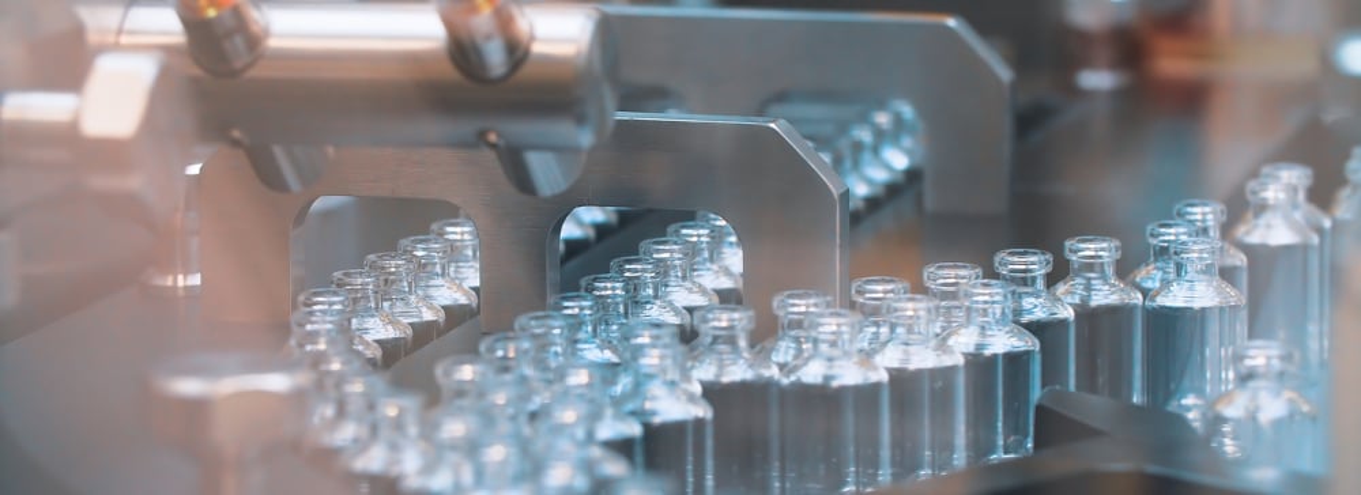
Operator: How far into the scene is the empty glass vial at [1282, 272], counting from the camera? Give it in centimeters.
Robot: approximately 68.4 centimeters
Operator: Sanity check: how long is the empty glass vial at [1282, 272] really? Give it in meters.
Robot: approximately 0.048 meters
